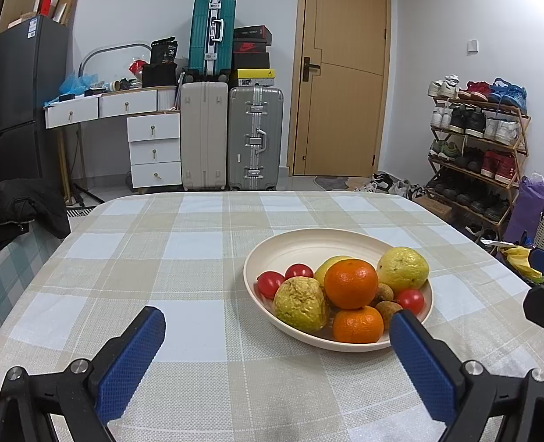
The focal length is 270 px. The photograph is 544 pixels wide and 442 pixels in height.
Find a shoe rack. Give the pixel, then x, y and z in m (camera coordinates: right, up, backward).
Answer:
(477,144), at (1.594, 0.615, -1.595)

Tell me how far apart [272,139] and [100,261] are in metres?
1.92

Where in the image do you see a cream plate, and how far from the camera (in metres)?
(306, 243), 0.344 metres

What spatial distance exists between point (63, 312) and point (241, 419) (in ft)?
0.64

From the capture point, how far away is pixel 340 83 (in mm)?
2772

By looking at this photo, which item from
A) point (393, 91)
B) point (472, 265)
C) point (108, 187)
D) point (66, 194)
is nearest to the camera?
point (472, 265)

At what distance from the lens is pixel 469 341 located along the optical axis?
0.629 feet

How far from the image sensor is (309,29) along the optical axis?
2414 millimetres

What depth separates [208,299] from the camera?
0.24 meters

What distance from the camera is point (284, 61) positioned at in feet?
8.38

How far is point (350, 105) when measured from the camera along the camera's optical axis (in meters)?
2.92

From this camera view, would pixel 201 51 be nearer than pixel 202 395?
No

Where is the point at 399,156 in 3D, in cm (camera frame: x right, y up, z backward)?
(156.0, 81.1, -300.1)

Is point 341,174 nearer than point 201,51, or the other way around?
point 201,51

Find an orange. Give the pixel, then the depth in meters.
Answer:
(350,283), 0.177 meters

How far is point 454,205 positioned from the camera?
1704mm

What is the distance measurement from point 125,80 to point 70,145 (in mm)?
912

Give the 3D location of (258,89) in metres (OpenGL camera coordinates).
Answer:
(-0.106, 0.995, -1.871)

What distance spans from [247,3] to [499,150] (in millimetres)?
2656

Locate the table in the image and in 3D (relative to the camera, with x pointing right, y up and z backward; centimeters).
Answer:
(196, 394), at (-5.1, -11.5, -14.8)

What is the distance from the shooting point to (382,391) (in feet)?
0.51
